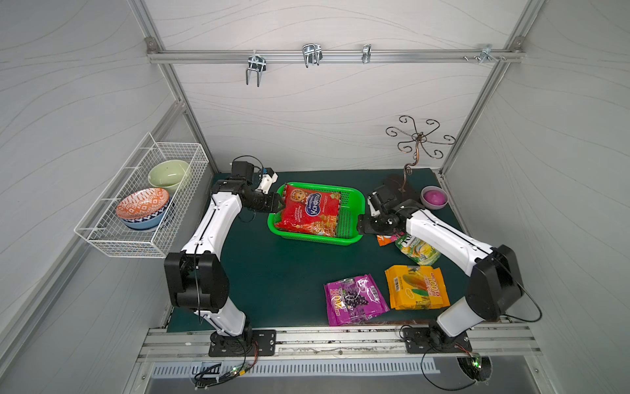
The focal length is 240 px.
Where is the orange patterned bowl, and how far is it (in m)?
(142, 203), 0.648 m
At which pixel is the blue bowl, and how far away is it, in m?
(151, 221), 0.579 m
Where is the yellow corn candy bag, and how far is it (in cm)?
(410, 287), 81.0 cm
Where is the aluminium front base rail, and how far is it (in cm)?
(177, 342), 76.3 cm
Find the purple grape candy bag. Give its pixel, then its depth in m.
(355, 299), 0.785 m
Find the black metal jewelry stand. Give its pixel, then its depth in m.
(419, 138), 0.912 m
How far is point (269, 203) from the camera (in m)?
0.754
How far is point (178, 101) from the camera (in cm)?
93.8
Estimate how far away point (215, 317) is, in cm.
52.6
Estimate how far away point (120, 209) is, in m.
0.596
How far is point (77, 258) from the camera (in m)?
0.526
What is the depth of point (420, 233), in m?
0.575
